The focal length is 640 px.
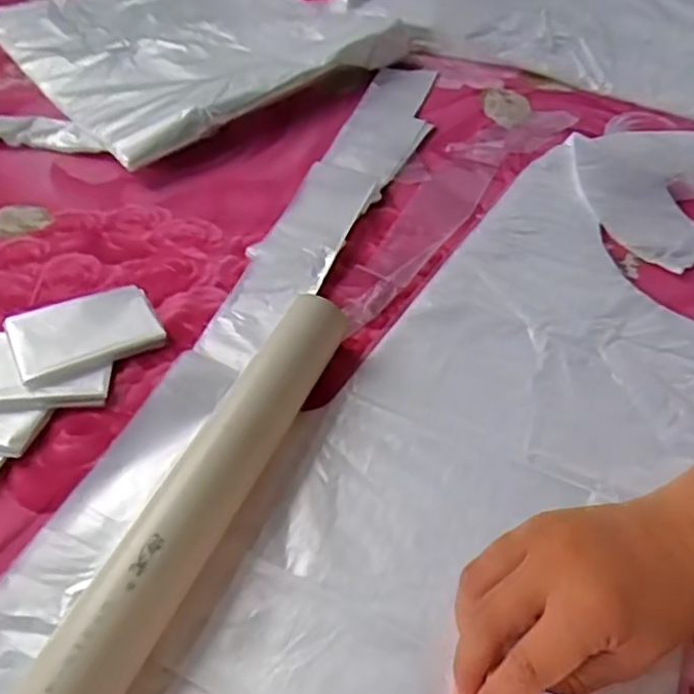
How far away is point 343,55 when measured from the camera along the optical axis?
23.24 inches

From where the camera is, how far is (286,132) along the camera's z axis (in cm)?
57.1

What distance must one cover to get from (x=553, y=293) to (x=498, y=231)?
69 millimetres

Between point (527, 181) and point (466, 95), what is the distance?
0.148m

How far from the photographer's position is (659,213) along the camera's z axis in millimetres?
471

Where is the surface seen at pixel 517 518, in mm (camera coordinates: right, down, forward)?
(90, 90, 329)

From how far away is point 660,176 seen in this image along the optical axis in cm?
49.2

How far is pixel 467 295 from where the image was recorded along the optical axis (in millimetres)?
428

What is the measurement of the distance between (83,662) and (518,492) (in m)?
0.218

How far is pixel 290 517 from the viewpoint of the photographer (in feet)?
1.104

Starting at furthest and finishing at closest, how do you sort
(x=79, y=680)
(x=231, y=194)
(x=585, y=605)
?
(x=231, y=194)
(x=79, y=680)
(x=585, y=605)

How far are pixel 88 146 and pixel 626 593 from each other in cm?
53.3

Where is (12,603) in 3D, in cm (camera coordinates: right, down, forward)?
(-15.9, 12.2, 31.3)

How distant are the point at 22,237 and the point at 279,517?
1.040 ft

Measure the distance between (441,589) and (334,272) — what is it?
0.761 feet

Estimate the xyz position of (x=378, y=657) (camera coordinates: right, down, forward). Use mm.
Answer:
(14, 142, 288)

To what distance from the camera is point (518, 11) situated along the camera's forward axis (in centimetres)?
64.7

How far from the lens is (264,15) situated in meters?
0.704

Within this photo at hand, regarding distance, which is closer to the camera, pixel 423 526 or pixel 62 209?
pixel 423 526

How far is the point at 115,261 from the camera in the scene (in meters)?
0.476

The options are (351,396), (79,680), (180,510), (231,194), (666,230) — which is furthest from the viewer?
(231,194)

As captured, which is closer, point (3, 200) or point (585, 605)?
point (585, 605)

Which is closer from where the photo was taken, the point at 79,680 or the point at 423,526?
the point at 79,680
